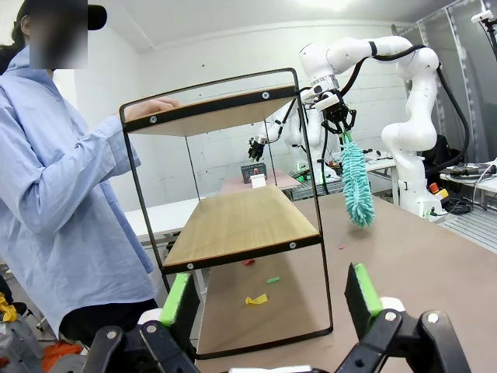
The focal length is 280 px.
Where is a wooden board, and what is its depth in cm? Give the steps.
Location: (230, 112)
Opposite edges: (129, 132), (291, 99)
Apparent size = √((291 - 129)² + (132 - 99)²) = 165 px
Physical size ≈ 19.2 cm
Distance from the camera = focal length × physical size / apparent size = 280 × 19.2 / 165 = 32.6 cm
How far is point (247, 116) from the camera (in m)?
0.387
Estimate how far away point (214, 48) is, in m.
3.458
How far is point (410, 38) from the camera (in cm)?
370.1
